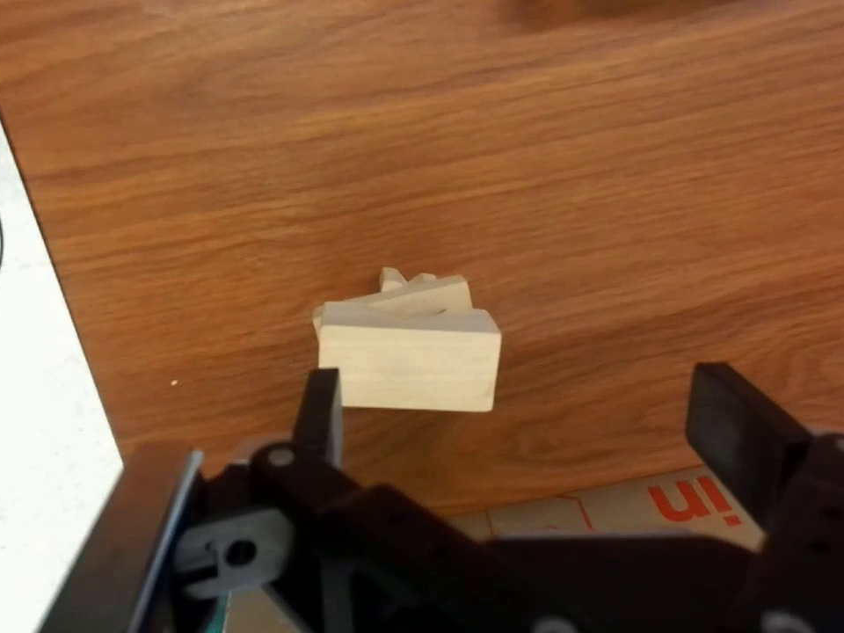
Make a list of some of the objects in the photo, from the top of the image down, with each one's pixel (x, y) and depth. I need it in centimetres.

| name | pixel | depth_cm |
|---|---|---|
| light wooden block | [389, 279] | 26.0 |
| light wooden block | [453, 293] | 23.4 |
| light wooden block | [445, 360] | 21.3 |

